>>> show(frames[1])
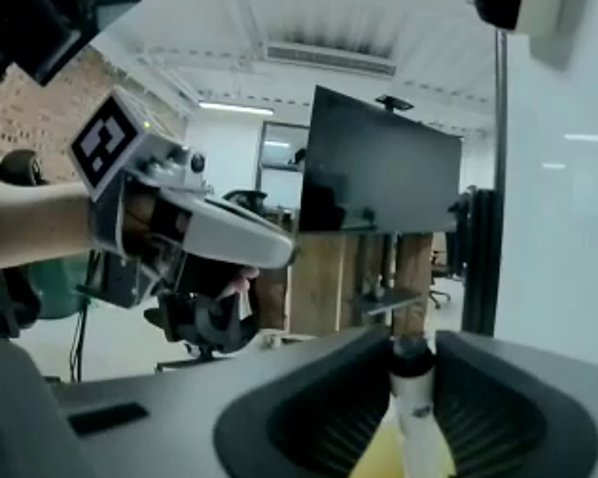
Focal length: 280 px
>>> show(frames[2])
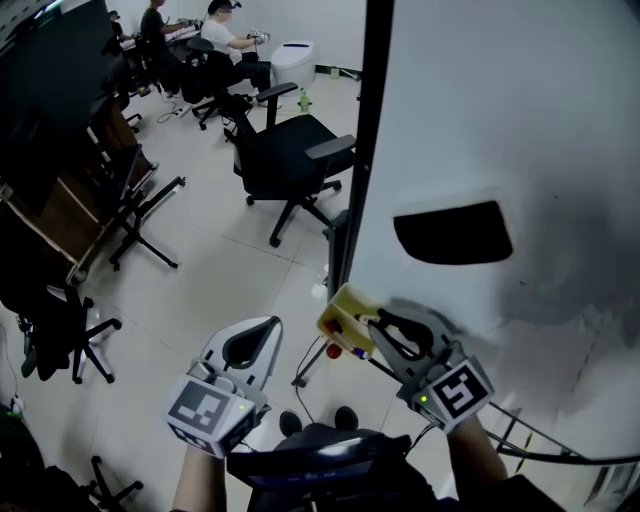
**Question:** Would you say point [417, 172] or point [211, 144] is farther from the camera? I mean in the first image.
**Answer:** point [211, 144]

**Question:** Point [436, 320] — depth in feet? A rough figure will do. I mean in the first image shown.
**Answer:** roughly 9ft

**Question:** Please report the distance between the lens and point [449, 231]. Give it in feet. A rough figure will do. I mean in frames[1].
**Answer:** roughly 6ft

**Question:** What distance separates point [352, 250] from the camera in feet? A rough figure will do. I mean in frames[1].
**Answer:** roughly 7ft

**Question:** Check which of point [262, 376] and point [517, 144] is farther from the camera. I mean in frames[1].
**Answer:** point [517, 144]

